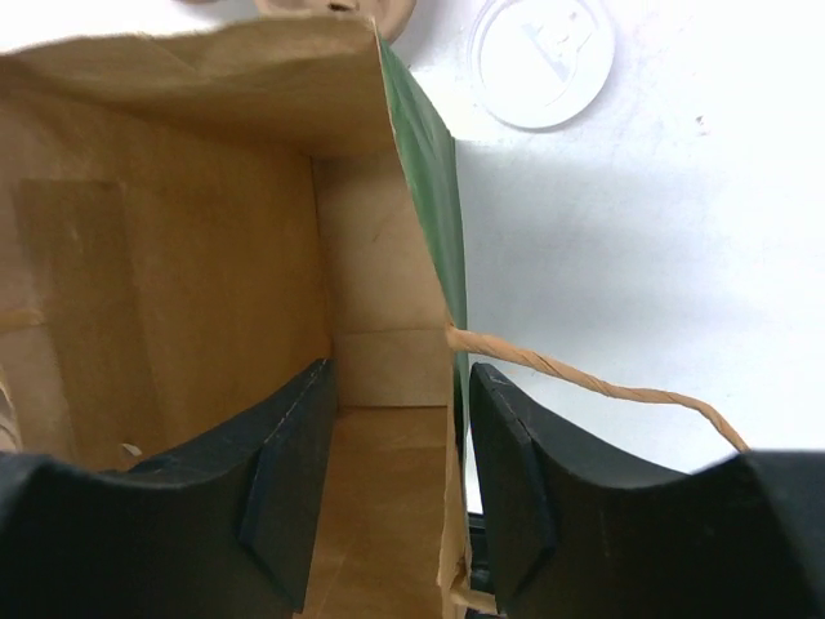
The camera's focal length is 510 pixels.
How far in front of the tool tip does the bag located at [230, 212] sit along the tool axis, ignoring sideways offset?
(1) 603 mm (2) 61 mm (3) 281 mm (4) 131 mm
(4) 131 mm
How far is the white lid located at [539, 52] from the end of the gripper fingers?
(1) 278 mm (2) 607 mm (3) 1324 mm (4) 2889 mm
(1) 278 mm
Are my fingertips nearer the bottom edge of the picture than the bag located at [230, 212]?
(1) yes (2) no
(1) yes
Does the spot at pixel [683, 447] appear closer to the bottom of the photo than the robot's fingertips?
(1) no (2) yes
(2) yes
